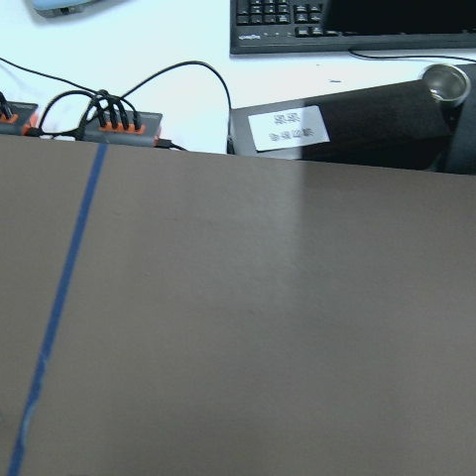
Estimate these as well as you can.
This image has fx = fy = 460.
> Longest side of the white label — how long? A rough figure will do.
3 inches
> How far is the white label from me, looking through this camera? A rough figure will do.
20 inches
